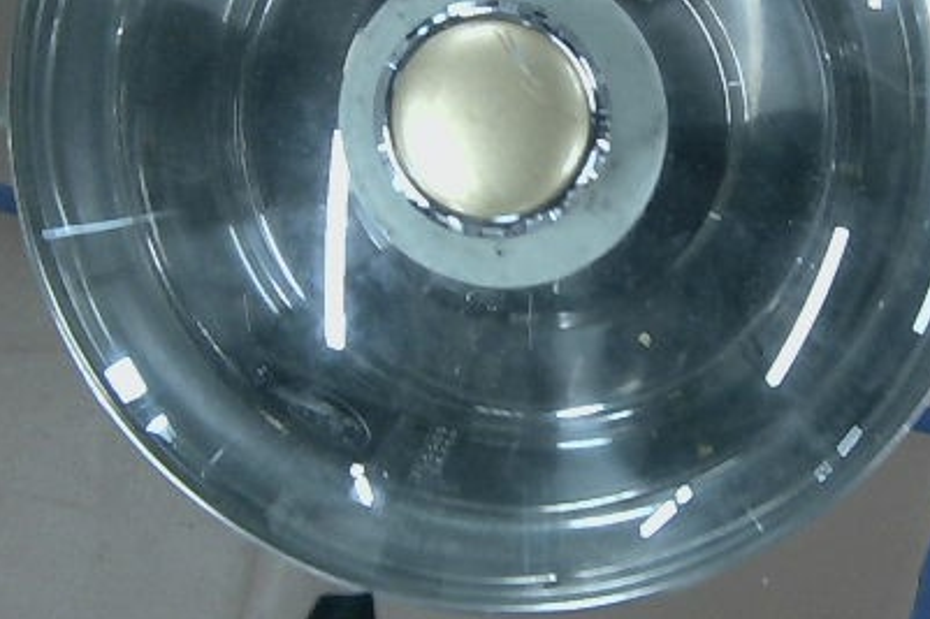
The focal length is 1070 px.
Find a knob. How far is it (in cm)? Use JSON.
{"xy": [488, 119], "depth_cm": 20.1}
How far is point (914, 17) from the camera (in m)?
0.273
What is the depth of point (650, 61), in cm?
23.0
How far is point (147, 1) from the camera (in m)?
0.271
